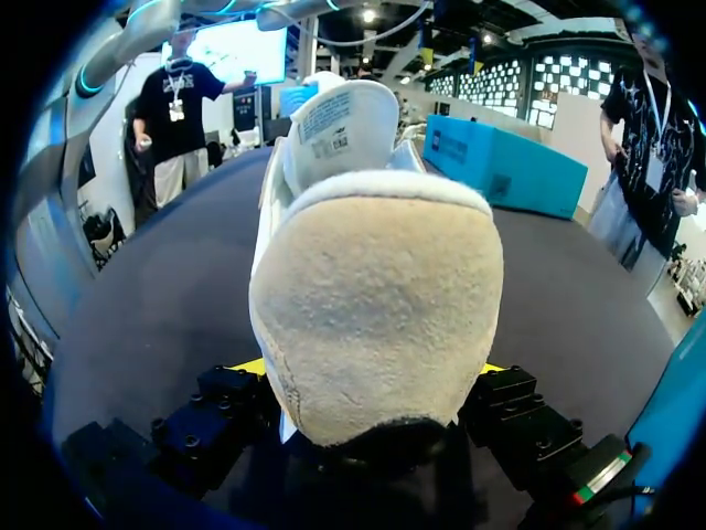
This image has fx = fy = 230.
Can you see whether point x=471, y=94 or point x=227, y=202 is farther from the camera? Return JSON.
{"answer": "point x=471, y=94"}
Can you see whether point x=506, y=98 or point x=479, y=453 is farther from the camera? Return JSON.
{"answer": "point x=506, y=98"}
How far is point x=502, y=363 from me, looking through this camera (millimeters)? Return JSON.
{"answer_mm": 138}
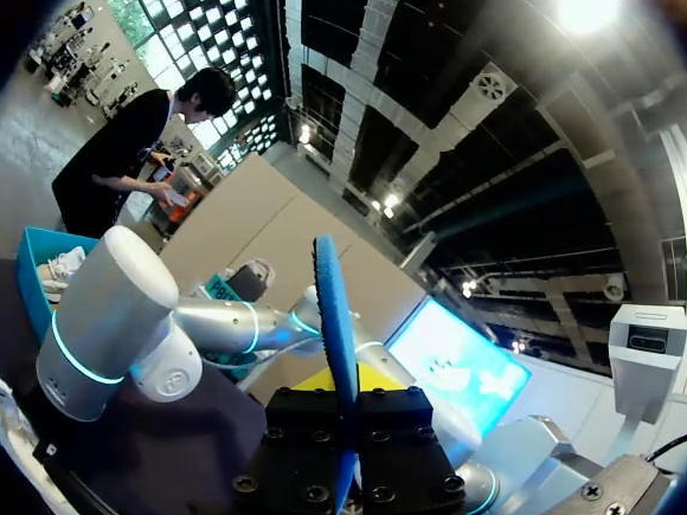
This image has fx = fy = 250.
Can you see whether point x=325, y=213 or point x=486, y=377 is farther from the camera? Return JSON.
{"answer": "point x=325, y=213"}
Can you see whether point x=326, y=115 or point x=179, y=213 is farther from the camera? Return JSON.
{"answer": "point x=326, y=115"}
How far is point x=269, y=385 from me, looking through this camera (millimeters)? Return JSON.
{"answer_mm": 1892}
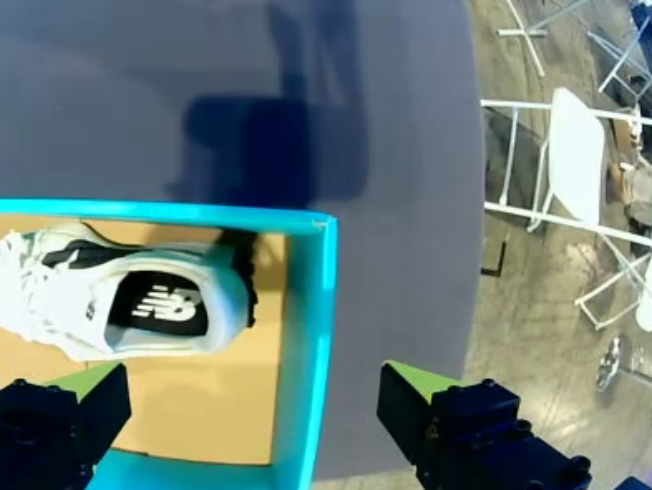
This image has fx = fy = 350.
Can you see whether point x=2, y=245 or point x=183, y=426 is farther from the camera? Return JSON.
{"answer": "point x=183, y=426"}
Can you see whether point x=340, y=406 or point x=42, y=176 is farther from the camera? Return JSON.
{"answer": "point x=340, y=406"}
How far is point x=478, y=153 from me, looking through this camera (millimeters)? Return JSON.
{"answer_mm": 395}
